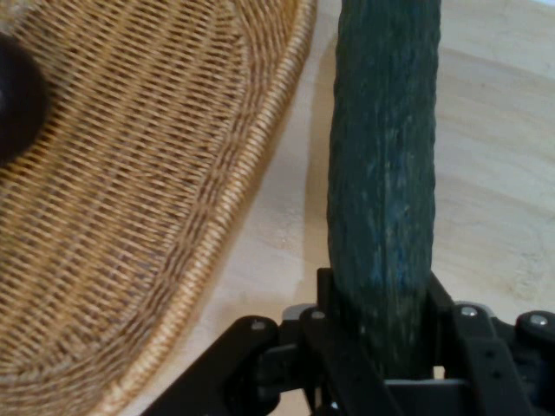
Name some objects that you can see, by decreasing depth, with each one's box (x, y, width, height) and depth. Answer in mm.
- brown wicker basket: [0, 0, 316, 416]; 314 mm
- dark purple eggplant: [0, 34, 49, 132]; 281 mm

